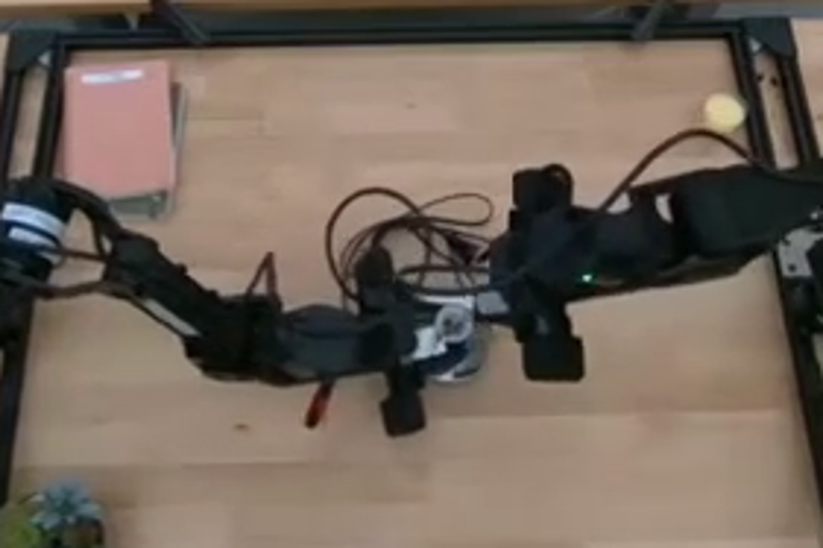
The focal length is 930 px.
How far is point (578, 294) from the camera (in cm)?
78.6
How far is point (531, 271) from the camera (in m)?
0.768
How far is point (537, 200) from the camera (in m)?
0.827
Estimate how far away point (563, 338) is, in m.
0.800
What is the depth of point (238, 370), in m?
0.869
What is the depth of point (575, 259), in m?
0.684
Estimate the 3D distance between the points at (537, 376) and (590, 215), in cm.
17.4
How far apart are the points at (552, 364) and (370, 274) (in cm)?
24.1
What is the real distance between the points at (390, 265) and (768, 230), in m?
0.396
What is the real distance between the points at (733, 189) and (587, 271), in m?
0.127
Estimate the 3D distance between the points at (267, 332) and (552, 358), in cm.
26.9
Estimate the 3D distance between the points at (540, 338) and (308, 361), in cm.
20.3
